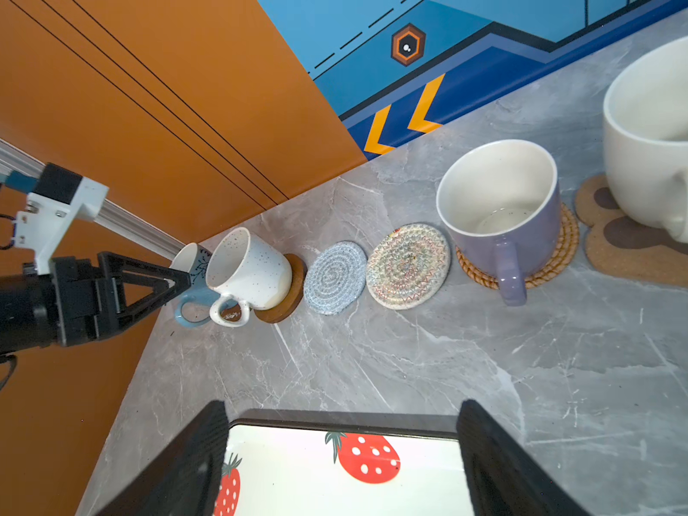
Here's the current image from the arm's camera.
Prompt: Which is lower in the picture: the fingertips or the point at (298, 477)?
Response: the point at (298, 477)

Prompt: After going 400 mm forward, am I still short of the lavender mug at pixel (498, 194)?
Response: no

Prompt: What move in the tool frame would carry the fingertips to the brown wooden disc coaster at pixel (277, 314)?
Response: 98 mm left / 186 mm down / 283 mm forward

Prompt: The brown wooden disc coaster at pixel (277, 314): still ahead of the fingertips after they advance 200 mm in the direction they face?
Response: yes

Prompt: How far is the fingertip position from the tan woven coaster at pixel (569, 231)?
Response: around 271 mm

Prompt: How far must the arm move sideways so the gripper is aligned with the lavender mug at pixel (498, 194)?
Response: 148 mm right

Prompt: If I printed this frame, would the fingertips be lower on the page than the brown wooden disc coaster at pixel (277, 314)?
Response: yes

